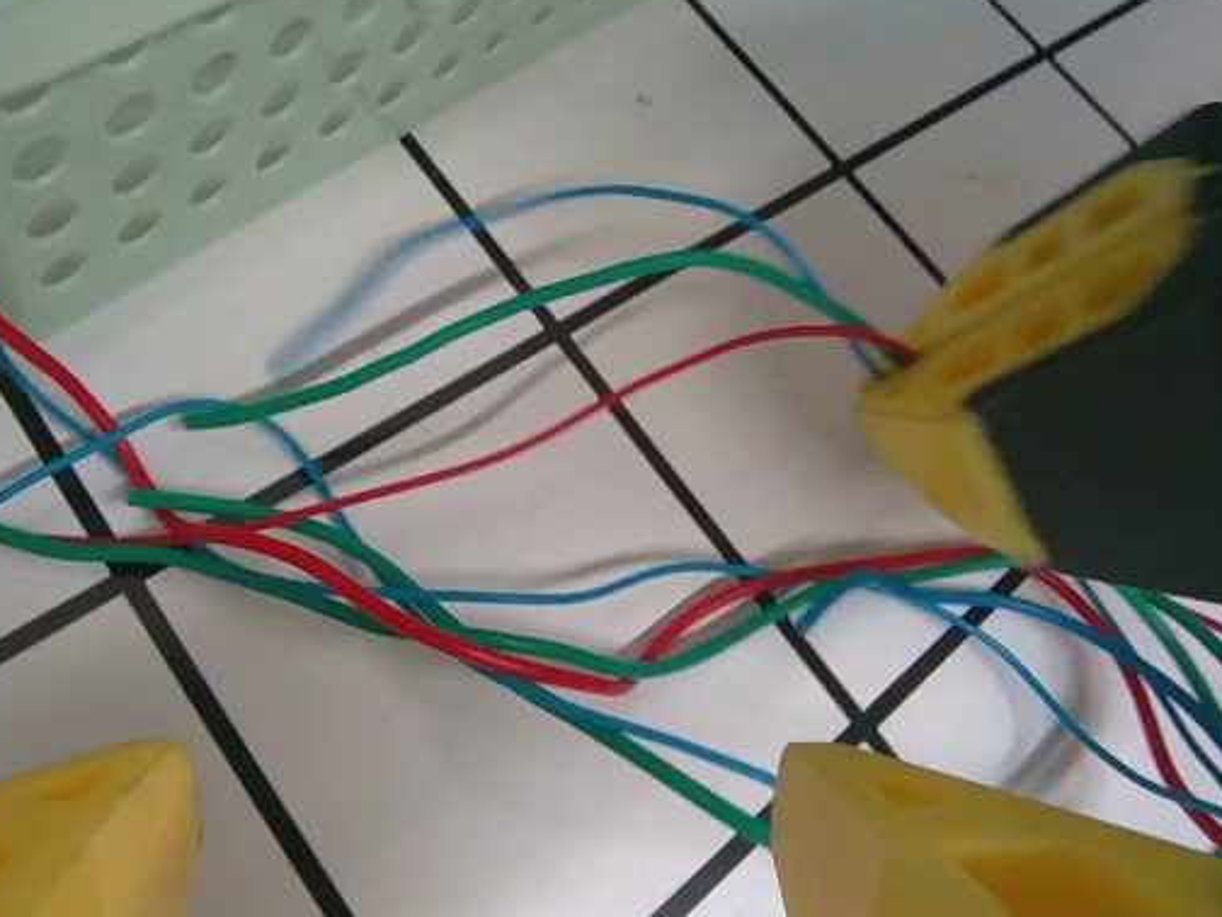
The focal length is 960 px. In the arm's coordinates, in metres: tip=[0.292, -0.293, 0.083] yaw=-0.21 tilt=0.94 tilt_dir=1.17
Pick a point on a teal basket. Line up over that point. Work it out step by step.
Teal basket: pixel (76, 57)
Where the gripper would land: (371, 835)
Error right in the image: about -0.050 m
Error up in the image: about 0.075 m
Image right, in the arm's axes = (cos(yaw), sin(yaw)) = (cos(-0.21), sin(-0.21)) = (0.978, -0.208)
Image up, in the arm's axes = (-sin(yaw), cos(yaw)) = (0.208, 0.978)
Move = error right * image right + error up * image up = -0.050 * (0.978, -0.208) + 0.075 * (0.208, 0.978) = (-0.033, 0.084) m
New position = tip + move = (0.292, -0.293) + (-0.033, 0.084) = (0.259, -0.209) m
Distance to move = sqrt((-0.033)^2 + 0.084^2) = 0.090 m
Already lined up (within 0.02 m)? 0.090 >= 0.02, so no
